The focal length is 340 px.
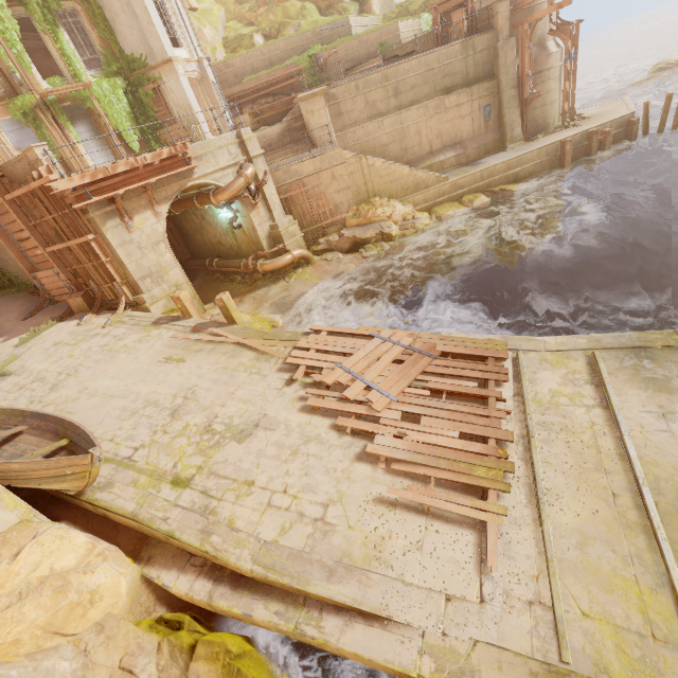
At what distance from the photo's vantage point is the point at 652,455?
218 inches

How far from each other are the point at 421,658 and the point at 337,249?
1601cm

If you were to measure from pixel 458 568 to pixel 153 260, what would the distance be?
528 inches

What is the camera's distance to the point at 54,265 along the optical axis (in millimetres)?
12664

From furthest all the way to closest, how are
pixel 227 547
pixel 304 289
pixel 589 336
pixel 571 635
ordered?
pixel 304 289, pixel 589 336, pixel 227 547, pixel 571 635

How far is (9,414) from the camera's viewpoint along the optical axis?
8062mm

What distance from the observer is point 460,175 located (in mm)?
18797

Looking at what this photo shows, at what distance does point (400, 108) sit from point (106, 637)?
2311 cm

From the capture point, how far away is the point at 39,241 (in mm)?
12234

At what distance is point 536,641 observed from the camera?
404 centimetres

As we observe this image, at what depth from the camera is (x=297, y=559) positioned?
519cm

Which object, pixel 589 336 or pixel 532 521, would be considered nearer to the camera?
pixel 532 521

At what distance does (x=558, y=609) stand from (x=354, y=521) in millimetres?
2839

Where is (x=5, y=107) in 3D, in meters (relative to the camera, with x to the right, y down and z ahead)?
(-16.92, -11.76, 17.22)

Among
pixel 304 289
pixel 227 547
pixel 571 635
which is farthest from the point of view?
pixel 304 289

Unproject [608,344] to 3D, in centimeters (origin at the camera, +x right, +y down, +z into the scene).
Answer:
(608, 13, 764)

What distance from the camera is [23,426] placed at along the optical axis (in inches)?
314

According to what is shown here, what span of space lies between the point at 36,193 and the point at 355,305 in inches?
465

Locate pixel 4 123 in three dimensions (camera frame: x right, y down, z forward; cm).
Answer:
(-1719, -1109, 1744)

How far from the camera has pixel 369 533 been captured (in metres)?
5.36

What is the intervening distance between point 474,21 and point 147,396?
24.7 m

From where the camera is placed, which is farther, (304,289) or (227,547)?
(304,289)

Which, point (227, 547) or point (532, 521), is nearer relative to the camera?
point (532, 521)
